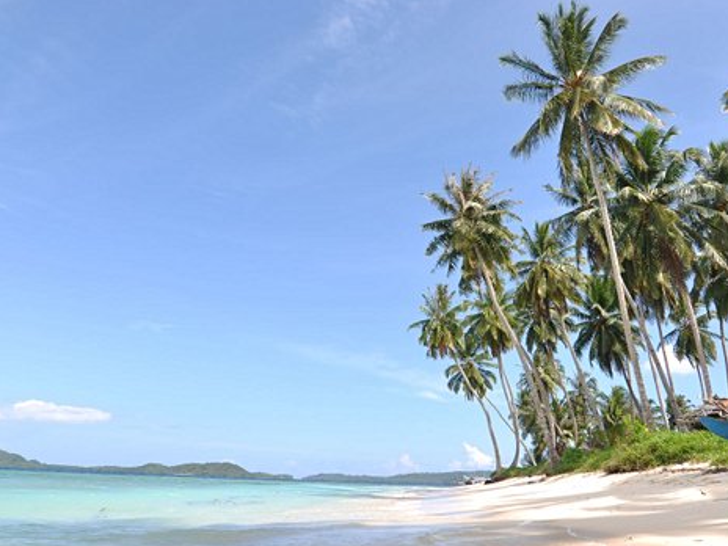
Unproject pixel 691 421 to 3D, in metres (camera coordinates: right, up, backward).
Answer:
(8.84, -3.98, -17.23)

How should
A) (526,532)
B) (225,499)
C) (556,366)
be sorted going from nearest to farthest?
(526,532) → (225,499) → (556,366)

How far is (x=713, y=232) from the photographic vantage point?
1035 inches

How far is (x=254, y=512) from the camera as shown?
21.6m

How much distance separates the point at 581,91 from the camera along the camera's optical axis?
2290 cm

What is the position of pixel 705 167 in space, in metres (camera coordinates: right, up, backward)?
(15.98, 4.94, -29.02)

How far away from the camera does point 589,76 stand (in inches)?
920

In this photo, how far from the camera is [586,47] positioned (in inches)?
919

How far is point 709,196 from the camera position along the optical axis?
25.4m

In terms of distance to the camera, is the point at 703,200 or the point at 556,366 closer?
the point at 703,200

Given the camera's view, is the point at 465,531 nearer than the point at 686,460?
Yes

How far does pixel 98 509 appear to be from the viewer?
23.0 meters

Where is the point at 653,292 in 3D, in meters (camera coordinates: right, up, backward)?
(12.87, -0.86, -28.11)

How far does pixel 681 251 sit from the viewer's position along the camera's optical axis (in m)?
24.1

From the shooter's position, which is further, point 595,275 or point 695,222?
point 595,275

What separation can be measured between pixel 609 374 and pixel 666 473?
25.1m

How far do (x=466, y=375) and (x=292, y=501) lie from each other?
23.8 m

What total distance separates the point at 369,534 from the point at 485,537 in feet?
9.27

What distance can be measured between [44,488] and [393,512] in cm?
2797

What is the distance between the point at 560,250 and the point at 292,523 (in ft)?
79.8

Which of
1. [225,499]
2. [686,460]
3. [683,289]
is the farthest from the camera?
[225,499]

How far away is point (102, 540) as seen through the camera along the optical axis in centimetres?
1230

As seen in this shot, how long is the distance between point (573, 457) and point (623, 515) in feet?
70.5
